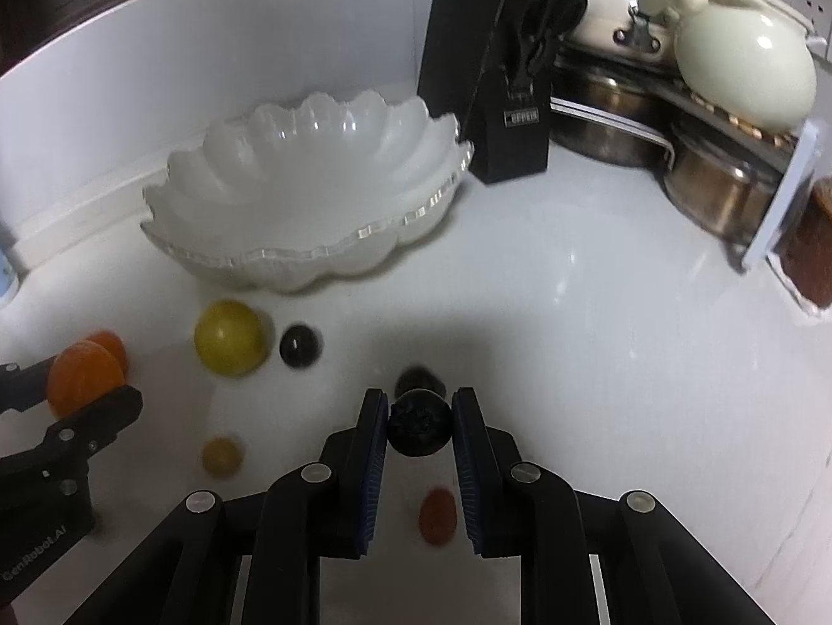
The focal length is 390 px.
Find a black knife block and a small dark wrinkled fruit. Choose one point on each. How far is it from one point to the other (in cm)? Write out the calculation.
Black knife block: at (470, 50), depth: about 29.5 cm
Small dark wrinkled fruit: at (418, 427), depth: about 10.9 cm
Gap across the image: about 25.9 cm
Depth gap = 29.5 - 10.9 = 18.6 cm
Straight-line distance = sqrt(gap across the image^2 + depth gap^2) = sqrt(25.9^2 + 18.6^2) = 31.9 cm
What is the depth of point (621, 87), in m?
0.338
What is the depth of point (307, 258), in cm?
21.6
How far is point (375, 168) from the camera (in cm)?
37.7
